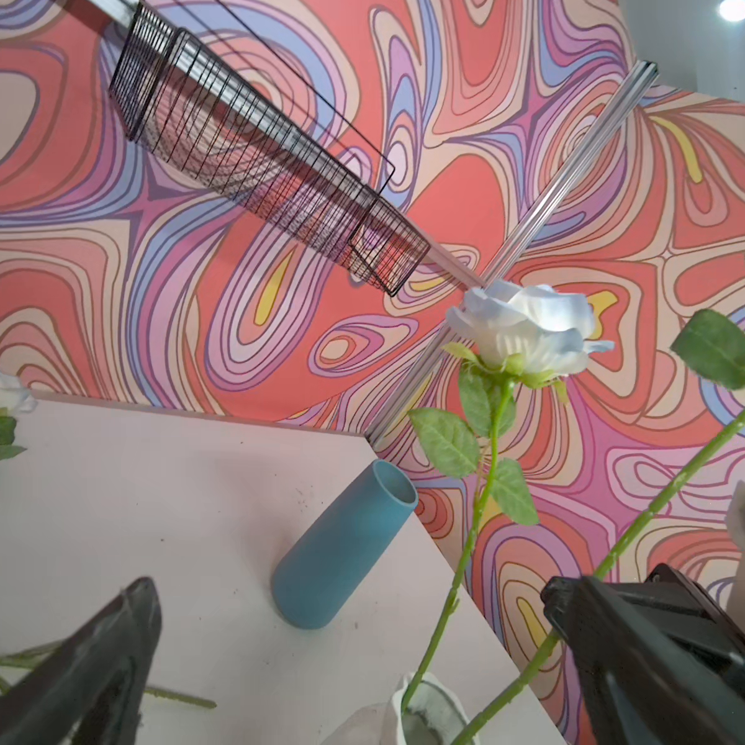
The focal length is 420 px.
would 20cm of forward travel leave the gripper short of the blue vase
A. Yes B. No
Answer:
A
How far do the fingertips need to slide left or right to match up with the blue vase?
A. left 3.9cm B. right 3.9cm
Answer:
A
